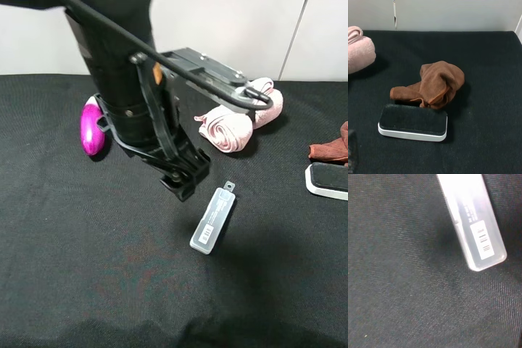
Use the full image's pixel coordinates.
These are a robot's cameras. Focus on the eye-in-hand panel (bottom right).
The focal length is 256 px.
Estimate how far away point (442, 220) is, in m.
0.24
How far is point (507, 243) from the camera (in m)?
0.25
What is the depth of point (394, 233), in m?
0.24
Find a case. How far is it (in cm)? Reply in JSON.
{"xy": [471, 221], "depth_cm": 23.4}
